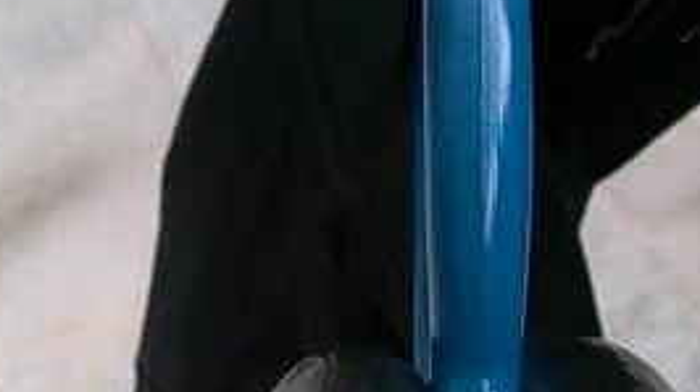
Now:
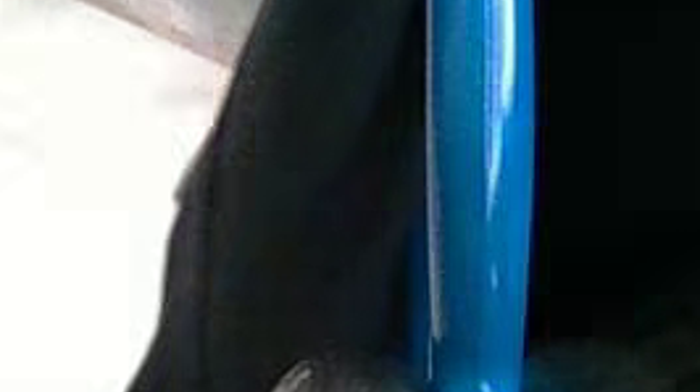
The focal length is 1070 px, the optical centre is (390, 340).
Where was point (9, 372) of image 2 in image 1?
[67, 90]
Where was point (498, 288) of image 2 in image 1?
moved
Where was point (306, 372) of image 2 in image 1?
on the gripper
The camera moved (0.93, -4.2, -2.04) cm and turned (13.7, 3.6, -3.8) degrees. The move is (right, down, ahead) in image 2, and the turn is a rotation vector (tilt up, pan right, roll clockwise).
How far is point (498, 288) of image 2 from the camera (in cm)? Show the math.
Same point in image 1: it moved, so can't triangulate
Depth by eye ≈ 9.0 cm
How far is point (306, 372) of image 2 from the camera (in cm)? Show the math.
Same point in image 1: it moves with the camera, so can't triangulate
Depth by eye ≈ 9.6 cm
